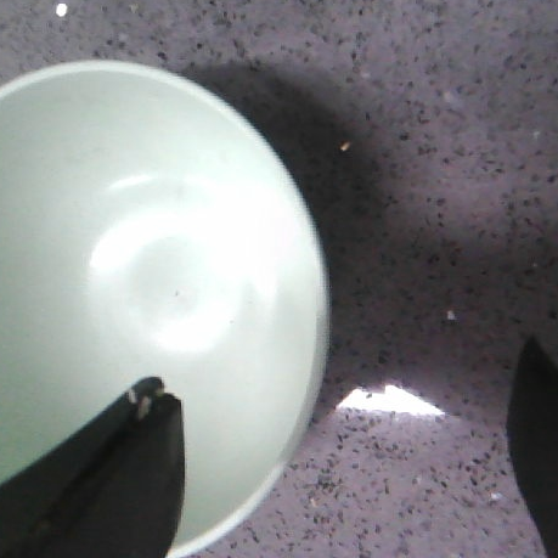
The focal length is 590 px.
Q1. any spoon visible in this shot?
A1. no, no spoon

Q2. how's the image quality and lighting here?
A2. The image is a bit soft and grainy, with bright glare spots from an overhead light.

Q3. For alignment with the green bowl at <113, 291>, would you move the gripper left or right?
A3. left

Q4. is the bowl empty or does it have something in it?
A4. looks empty

